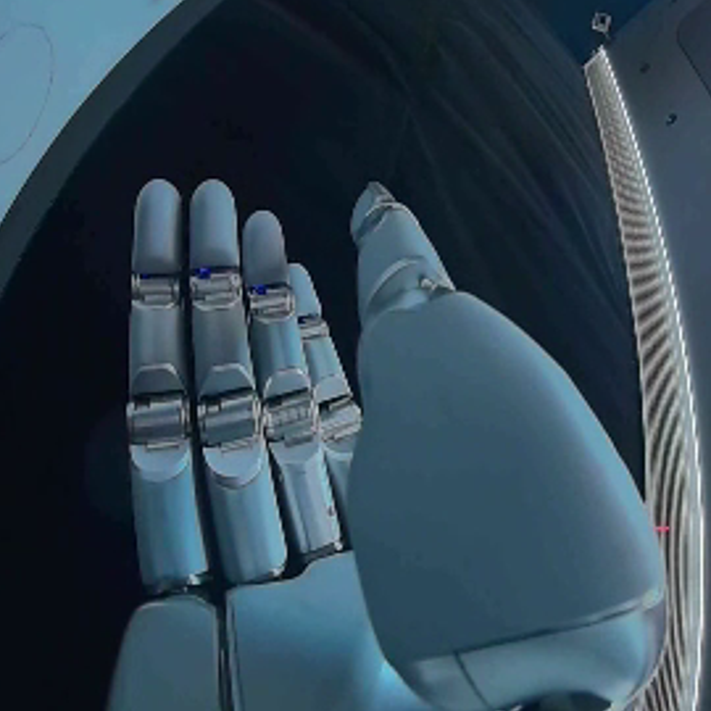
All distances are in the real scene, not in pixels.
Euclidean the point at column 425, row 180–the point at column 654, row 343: 1.17 meters
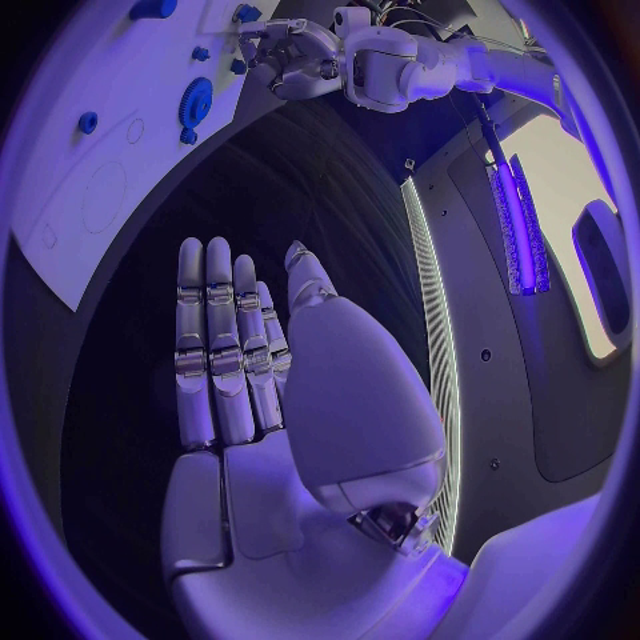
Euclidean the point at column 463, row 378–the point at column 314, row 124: 2.06 meters
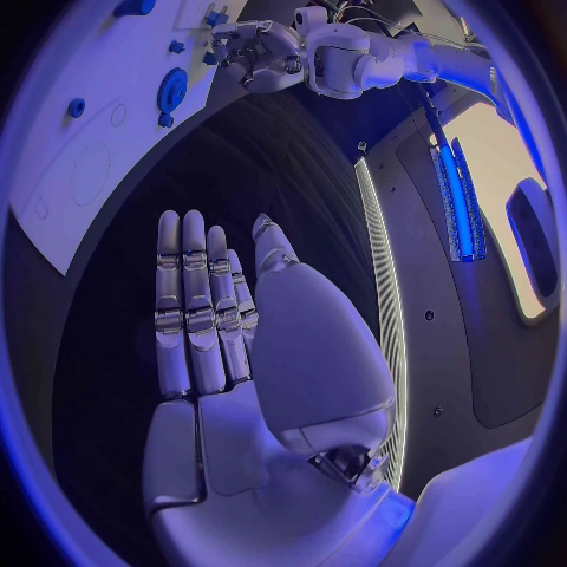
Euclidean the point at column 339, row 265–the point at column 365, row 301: 0.38 meters
